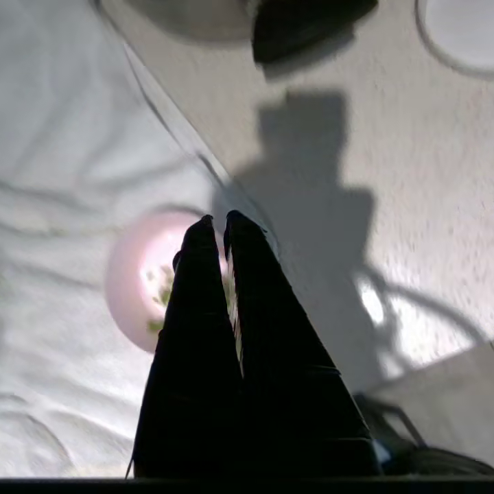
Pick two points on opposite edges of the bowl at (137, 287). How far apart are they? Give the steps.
True span ~ 12.1 cm
Endpoints: (122, 331), (165, 210)
Span in pixels = sqrt((165 - 122)**2 + (331 - 210)**2) = 128 px
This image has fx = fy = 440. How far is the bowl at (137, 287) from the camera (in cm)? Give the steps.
Distance = focal length * true span / span in pixels = 440 * 12.1 / 128 = 41.6 cm
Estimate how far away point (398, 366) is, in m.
0.345
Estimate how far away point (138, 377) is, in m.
0.412
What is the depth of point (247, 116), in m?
0.379
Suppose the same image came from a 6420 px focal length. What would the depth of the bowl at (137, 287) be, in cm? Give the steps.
Distance = focal length * true span / span in pixels = 6420 * 12.1 / 128 = 606.9 cm
